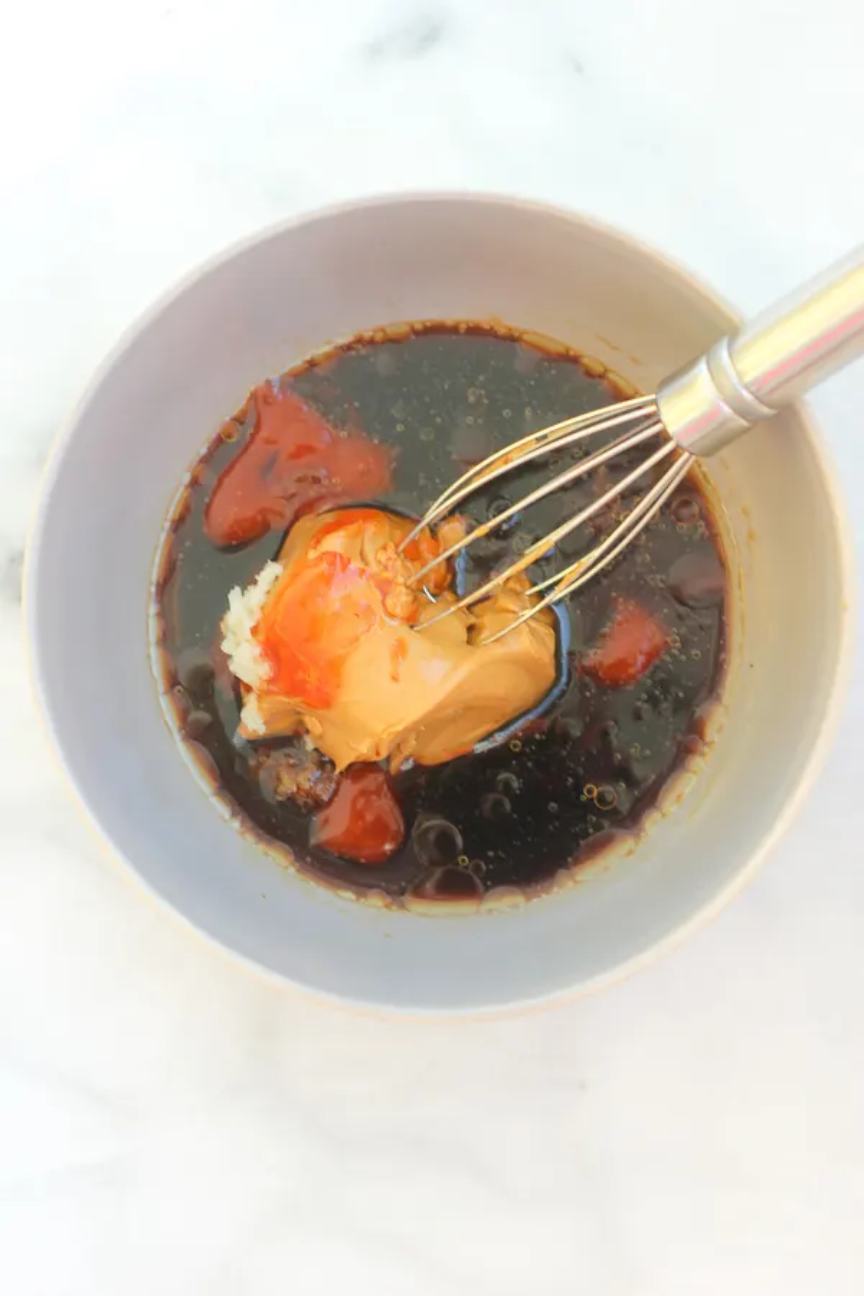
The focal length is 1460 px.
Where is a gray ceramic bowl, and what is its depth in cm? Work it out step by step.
Pixel: (270, 339)
Opposite edges: (154, 310), (730, 955)
Apparent span = sqrt((730 - 154)**2 + (955 - 310)**2) = 865 px
Real span ~ 15.7 cm
Depth = focal length * real span / apparent span = 1460 * 15.7 / 865 = 26.5 cm
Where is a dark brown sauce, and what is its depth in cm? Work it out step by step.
Pixel: (547, 748)
Opposite edges: (366, 337), (552, 882)
Apparent span = sqrt((552 - 366)**2 + (882 - 337)**2) = 576 px
Real span ~ 11.5 cm
Depth = focal length * real span / apparent span = 1460 * 11.5 / 576 = 29.1 cm
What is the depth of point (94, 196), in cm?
30.1
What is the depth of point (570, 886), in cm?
28.7
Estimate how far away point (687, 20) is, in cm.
30.2
